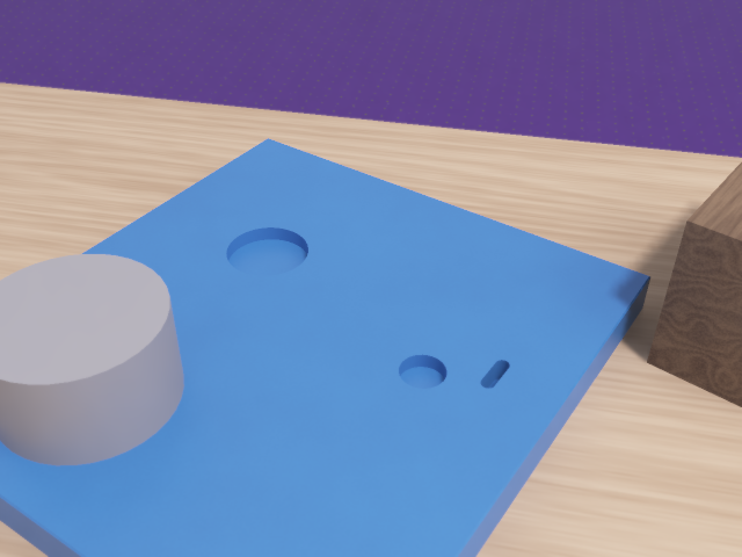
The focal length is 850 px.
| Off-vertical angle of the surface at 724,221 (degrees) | 90 |
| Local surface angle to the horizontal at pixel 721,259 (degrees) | 90 |
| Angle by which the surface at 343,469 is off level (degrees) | 0 |
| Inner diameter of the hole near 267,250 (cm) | 3 |
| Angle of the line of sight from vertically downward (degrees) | 52 |
